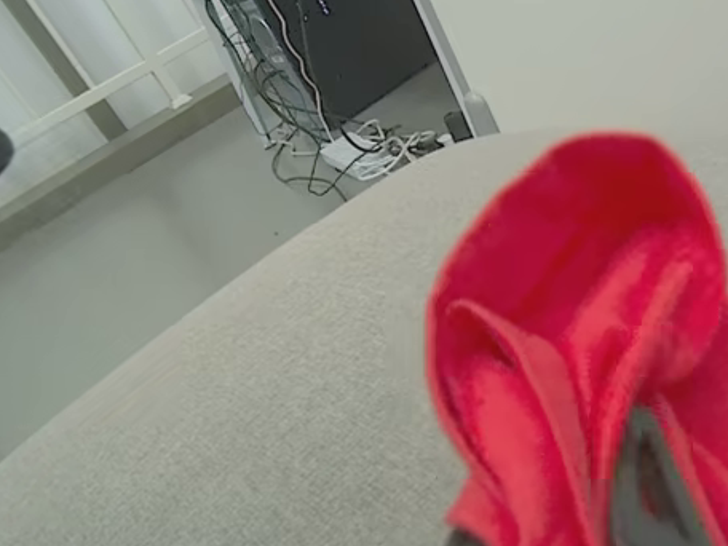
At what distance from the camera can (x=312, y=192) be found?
6.780 ft

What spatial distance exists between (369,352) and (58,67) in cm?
305.0

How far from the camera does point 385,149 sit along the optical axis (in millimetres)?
1933

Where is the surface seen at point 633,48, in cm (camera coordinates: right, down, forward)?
(27.8, -24.0, 81.2)

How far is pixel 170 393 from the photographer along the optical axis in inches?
16.48

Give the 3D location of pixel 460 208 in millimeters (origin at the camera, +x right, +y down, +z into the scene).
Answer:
(55, -38, 460)

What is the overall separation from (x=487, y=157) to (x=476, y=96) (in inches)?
23.37

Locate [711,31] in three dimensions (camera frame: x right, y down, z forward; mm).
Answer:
(322, -234, 712)

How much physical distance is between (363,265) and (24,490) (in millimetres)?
194

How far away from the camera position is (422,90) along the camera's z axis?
2.172m

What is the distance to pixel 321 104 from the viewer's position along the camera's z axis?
2117 millimetres

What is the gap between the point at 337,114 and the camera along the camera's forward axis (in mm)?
2158

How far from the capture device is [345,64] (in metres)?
2.157

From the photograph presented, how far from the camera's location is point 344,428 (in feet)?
1.009

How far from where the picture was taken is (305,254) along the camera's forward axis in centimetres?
51.0
